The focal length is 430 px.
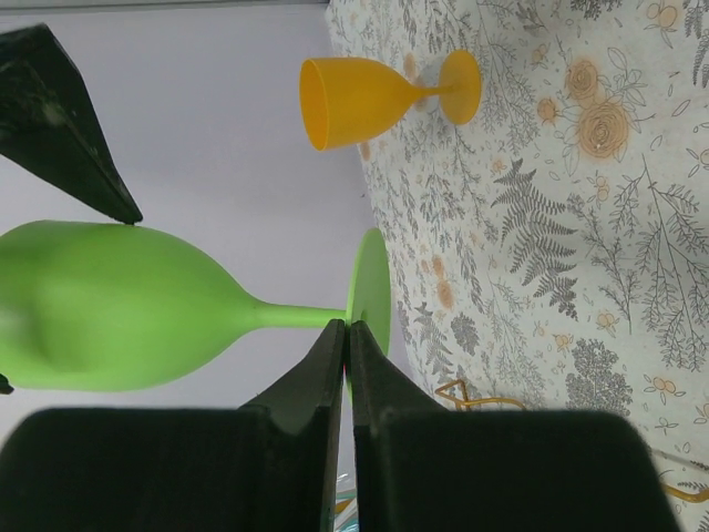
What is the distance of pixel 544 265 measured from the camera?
409 mm

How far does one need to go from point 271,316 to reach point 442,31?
16.46 inches

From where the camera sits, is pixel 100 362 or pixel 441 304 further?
pixel 441 304

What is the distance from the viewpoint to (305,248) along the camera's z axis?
0.742 metres

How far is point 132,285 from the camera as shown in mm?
170

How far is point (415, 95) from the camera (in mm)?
434

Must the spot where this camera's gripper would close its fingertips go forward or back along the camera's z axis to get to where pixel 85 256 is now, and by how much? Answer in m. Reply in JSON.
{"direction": "forward", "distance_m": 0.025}

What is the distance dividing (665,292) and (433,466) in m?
0.347

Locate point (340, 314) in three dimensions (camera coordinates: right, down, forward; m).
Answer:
(-0.007, 0.017, 0.174)

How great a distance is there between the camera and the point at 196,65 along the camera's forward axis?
697mm

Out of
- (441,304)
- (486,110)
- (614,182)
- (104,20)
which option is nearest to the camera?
(614,182)

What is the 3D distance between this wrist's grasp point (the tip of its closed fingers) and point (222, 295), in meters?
0.061

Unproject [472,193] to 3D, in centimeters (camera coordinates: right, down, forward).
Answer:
(12.9, -8.8, 48.5)

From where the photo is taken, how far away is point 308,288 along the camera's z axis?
2.433ft

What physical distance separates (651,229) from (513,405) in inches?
10.93

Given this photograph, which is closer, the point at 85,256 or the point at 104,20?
the point at 85,256

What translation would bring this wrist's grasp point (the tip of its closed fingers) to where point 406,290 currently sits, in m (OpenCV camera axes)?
(0.084, 0.013, 0.568)

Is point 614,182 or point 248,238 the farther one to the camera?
point 248,238

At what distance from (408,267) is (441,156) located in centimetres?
21.1

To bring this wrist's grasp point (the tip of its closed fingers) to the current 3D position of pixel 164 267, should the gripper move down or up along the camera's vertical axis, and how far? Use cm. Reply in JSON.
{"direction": "up", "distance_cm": 2.0}

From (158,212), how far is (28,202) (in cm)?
17.5

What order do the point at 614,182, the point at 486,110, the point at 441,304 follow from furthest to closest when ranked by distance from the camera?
the point at 441,304, the point at 486,110, the point at 614,182

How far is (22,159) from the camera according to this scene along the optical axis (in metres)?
0.190

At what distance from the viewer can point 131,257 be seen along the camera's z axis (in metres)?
0.176

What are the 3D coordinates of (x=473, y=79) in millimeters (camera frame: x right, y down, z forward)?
(118, -196, 436)

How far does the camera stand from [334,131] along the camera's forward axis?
1.270ft

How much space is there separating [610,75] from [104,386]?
0.364 meters
